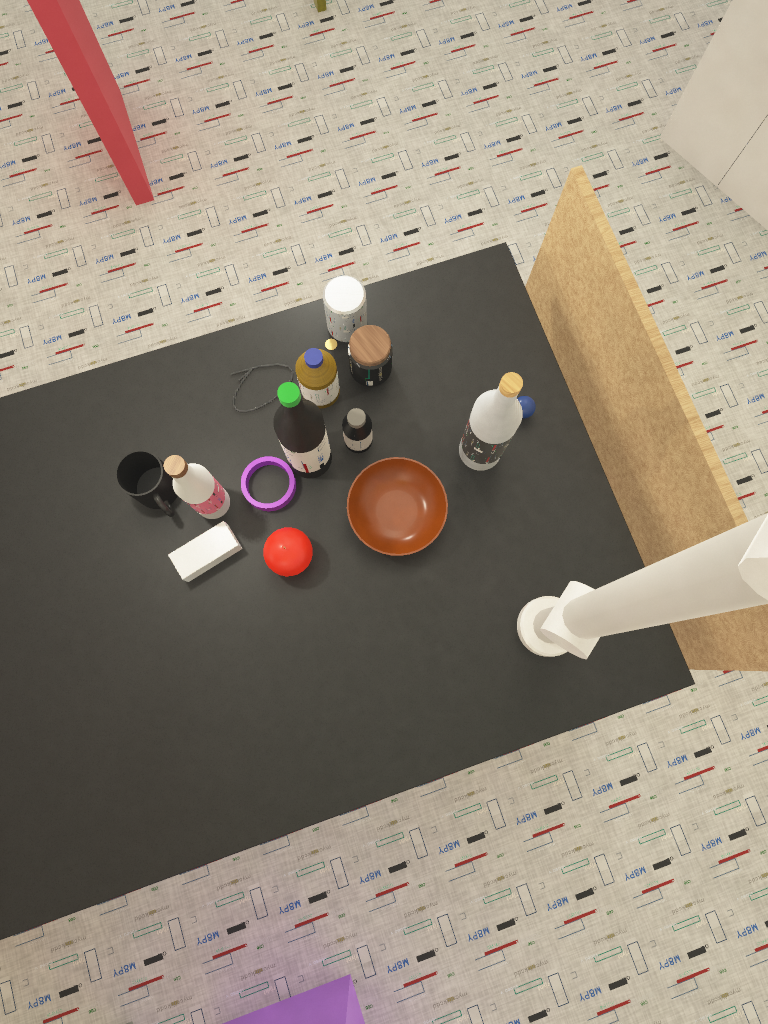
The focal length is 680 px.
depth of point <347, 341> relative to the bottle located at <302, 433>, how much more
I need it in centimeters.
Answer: 25.0
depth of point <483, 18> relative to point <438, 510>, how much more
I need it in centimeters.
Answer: 132.2
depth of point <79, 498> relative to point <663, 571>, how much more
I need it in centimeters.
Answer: 61.1
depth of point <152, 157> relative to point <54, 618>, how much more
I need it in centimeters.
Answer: 120.6
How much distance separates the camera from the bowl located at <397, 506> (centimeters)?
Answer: 119.0
